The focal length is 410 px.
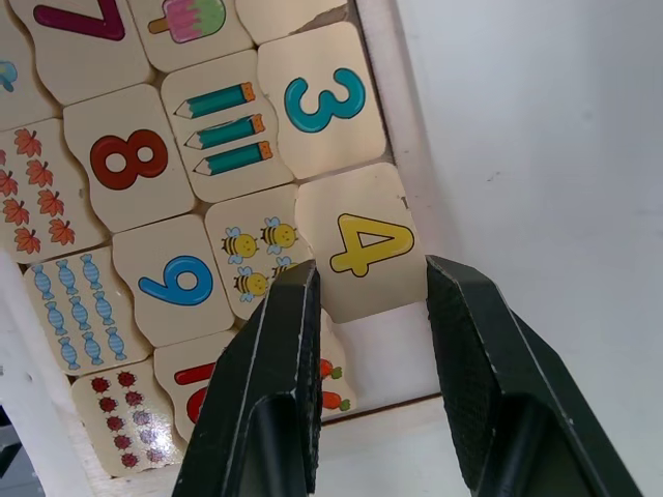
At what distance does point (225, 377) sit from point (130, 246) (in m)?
0.068

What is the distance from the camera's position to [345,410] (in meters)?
0.127

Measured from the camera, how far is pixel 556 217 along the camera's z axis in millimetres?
119

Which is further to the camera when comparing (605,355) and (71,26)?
(605,355)

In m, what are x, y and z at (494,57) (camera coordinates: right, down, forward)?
(0.045, -0.052, 0.110)

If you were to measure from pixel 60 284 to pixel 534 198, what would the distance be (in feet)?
0.461

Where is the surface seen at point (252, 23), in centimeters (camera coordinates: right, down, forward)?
(-2.0, -5.7, 10.3)

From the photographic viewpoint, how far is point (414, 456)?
0.135 m

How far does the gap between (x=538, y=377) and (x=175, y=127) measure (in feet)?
0.332

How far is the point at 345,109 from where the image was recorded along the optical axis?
107 mm

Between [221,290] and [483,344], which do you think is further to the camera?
[221,290]

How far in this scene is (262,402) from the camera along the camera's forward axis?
60 millimetres

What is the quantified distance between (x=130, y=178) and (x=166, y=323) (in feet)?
0.140

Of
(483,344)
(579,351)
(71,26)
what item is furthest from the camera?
(579,351)

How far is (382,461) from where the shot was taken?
13.6 centimetres

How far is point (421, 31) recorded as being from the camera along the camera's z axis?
0.354ft

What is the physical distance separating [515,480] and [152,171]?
10.8cm

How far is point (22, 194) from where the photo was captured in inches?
4.41

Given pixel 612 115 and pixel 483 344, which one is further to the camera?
pixel 612 115

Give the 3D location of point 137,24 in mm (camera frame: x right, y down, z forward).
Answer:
(-50, -57, 103)

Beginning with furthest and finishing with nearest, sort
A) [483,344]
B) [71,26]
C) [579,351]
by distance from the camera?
[579,351] → [71,26] → [483,344]

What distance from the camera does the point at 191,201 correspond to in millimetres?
112

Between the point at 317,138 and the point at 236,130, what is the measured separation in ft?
0.071
